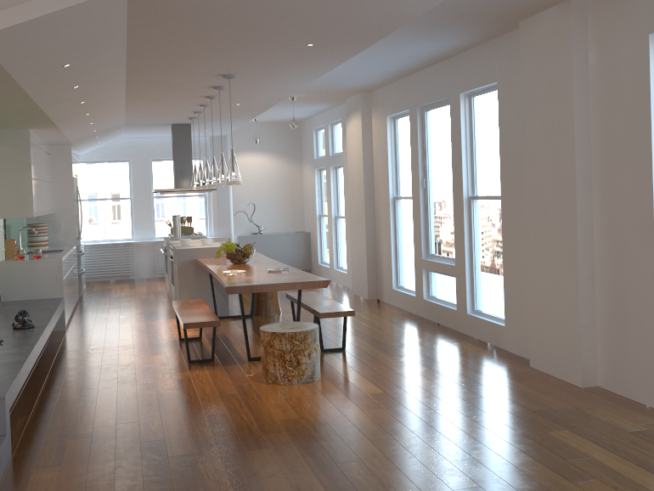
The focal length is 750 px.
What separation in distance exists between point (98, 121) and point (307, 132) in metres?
4.80

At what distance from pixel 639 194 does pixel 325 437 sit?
250cm

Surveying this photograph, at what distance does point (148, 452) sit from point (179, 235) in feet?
21.7

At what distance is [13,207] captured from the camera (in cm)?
814

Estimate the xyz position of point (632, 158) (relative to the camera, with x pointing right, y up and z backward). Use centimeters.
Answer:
(196, 56, -493)

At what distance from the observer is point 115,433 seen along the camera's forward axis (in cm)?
465

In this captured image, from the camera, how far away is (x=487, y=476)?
12.6ft

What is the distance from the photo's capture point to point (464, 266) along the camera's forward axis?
7410mm

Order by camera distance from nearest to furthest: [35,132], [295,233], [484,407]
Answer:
[484,407] → [35,132] → [295,233]

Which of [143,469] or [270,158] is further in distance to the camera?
[270,158]

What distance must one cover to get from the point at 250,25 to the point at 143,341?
3.98 meters

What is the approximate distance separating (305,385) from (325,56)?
2.58 m

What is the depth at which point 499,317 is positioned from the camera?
22.8 ft

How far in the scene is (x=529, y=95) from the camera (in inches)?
229

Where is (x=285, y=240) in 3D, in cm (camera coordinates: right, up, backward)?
(-73, 8, -1321)

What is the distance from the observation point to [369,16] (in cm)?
467

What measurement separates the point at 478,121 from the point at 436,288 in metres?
1.98

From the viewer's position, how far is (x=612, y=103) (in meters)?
5.08

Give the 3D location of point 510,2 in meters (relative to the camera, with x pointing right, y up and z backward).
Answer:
(1.27, 1.69, -5.26)

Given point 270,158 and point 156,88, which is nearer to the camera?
point 156,88

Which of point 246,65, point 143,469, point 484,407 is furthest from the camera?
point 246,65

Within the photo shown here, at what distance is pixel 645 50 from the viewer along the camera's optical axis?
15.5 ft

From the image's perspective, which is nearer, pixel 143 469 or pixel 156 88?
pixel 143 469
